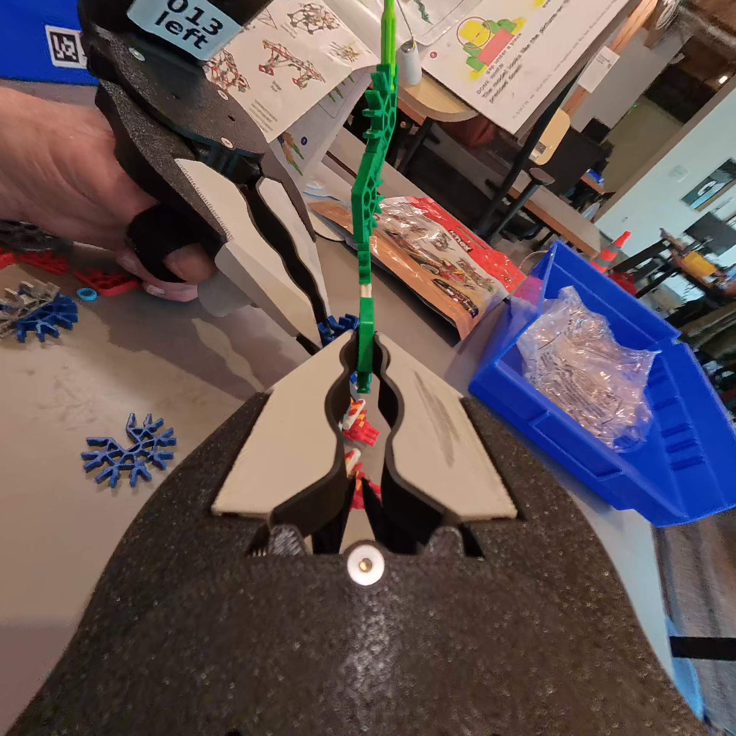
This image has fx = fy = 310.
From the camera, pixel column 733, row 282 is more distant than the parts bag @ column 434, row 255 by 233 cm.
Along the camera's viewing axis, pixel column 454, row 278 is 44 cm out.
The camera sees pixel column 469, row 494 at a depth of 7 cm.
Pixel column 563, row 371 has a depth from the camera of 31 cm.
The range from the camera to pixel column 314, row 450 is 8 cm.
The distance from pixel column 311, row 152 to the parts bag @ column 434, row 255 is 22 cm.
